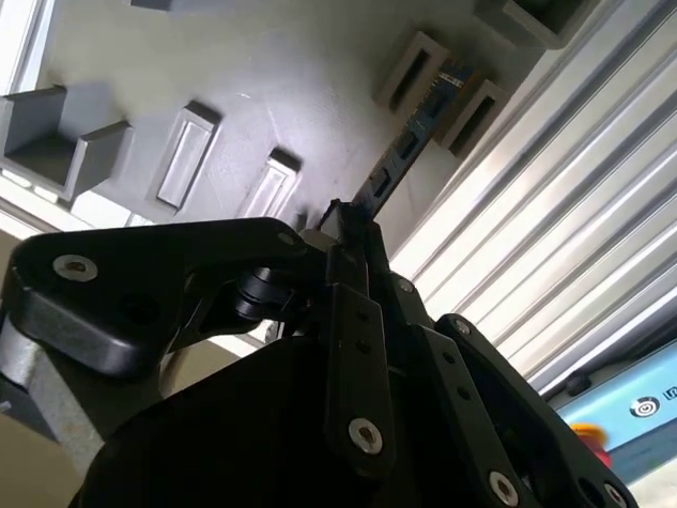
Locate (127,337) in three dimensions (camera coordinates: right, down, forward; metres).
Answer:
(-0.033, 0.013, 0.065)

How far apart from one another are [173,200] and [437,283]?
165mm

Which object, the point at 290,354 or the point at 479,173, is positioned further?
the point at 479,173

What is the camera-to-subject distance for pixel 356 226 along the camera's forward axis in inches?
5.87

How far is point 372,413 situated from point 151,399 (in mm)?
36

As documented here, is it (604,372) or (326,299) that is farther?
(604,372)

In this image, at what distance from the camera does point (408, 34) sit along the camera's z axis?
196 mm

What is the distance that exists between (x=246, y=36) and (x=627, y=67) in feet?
0.610

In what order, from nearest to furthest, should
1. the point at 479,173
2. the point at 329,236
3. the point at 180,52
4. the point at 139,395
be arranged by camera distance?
the point at 139,395 < the point at 329,236 < the point at 180,52 < the point at 479,173

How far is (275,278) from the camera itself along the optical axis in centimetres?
10.6

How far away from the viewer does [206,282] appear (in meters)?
0.093

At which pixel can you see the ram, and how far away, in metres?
(406, 148), 0.144 metres

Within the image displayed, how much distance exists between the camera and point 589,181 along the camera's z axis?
9.19 inches

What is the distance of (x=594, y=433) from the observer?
27.8cm

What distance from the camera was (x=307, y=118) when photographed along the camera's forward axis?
0.214 m

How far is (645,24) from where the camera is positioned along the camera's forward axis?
0.647ft

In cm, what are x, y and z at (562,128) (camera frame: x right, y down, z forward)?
(11.7, -6.6, 22.1)

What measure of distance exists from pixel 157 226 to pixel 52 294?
0.098 ft
